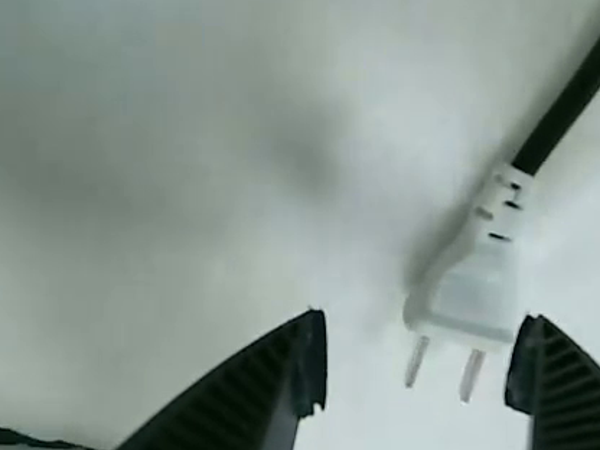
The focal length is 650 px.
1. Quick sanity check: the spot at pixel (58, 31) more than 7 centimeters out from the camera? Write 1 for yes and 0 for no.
1
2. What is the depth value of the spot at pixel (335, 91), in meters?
0.129 meters
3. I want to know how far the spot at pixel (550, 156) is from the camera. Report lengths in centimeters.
12.8 centimeters
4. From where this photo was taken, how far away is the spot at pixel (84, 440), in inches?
7.1 inches
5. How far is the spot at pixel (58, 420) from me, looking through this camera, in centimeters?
17.7 centimeters
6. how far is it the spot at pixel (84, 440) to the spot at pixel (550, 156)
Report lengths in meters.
0.139 meters
